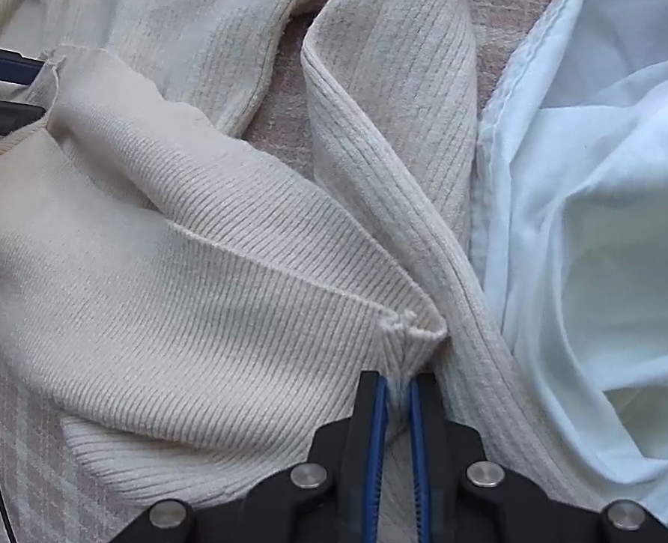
**How far is point (73, 536) beyond point (332, 446) as seen from the camera? (Unit: millimeters) A rough figure will do. Format: JSON**
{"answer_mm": 71}

**distance from camera to point (252, 267)? (Unit: millimeters) A rough figure will do. Format: JSON**
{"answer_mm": 151}

**Give the 3D distance separating point (252, 267) and point (421, 313). (Unit: millimeters) A rough figure will do. Format: JSON**
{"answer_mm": 57}

**From this vantage point, how far off is point (289, 245)? (Unit: millimeters) A rough figure will do. Format: JSON**
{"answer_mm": 153}

